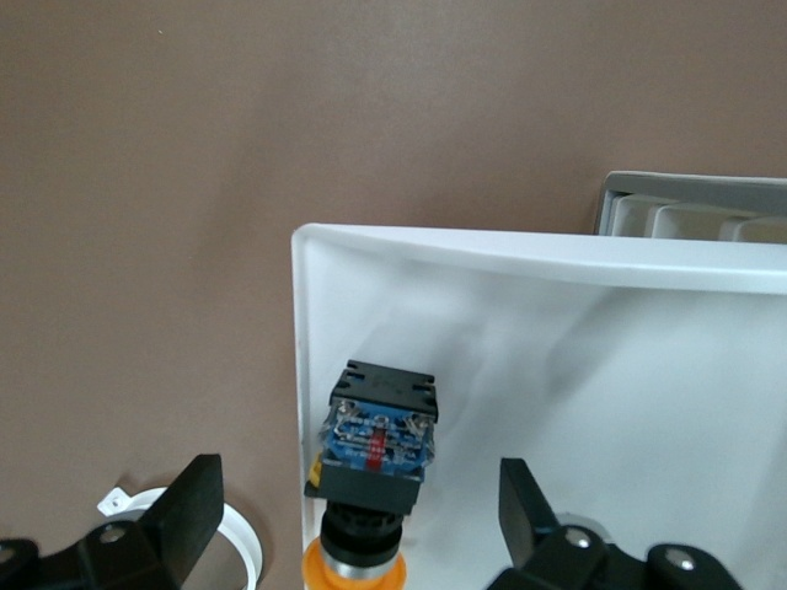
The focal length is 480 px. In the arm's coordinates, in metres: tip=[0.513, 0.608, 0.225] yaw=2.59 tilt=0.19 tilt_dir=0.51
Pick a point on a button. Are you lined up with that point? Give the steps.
Button: at (375, 449)
Where the gripper would land: (365, 470)
Offset right in the image ~ 0.005 m
Offset up in the image ~ 0.016 m
Image right, in the arm's axes = (cos(yaw), sin(yaw)) = (cos(2.59), sin(2.59)) = (-0.852, 0.524)
Image up, in the arm's axes = (-sin(yaw), cos(yaw)) = (-0.524, -0.852)
Move = offset right * image right + offset up * image up = 0.005 * (-0.852, 0.524) + 0.016 * (-0.524, -0.852) = (-0.013, -0.011) m
Goal = tip + move = (0.513, 0.608) + (-0.013, -0.011) = (0.500, 0.597) m
Distance to move = sqrt((-0.013)**2 + (-0.011)**2) = 0.017 m
Lined up (within 0.02 m)? 0.017 < 0.02, so yes
